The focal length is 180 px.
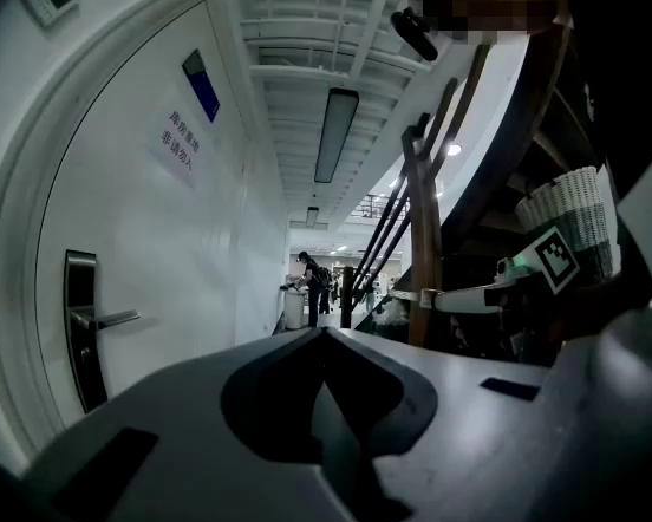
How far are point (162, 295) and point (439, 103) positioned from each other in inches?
69.20

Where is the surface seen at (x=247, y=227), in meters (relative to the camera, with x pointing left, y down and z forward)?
(0.583, -0.244, 1.234)

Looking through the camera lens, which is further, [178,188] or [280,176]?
[280,176]

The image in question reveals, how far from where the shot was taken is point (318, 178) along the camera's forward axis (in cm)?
191.2

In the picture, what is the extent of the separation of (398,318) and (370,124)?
1835 mm

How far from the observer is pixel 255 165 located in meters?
1.22

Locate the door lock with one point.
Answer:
[83,341]

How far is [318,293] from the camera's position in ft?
10.97

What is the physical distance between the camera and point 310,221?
139.34 inches

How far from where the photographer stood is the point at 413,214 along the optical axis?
3.831 ft

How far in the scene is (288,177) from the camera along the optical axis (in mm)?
2502

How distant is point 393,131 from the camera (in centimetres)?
131.0

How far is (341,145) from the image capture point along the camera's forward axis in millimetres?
1342

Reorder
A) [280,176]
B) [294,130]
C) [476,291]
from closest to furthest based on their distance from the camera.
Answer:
[476,291] < [294,130] < [280,176]

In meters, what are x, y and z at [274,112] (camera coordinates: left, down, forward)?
(0.473, -1.379, 1.296)

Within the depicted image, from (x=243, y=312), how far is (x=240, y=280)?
26.6 centimetres

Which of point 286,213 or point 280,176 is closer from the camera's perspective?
point 280,176

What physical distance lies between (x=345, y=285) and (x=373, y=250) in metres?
1.17
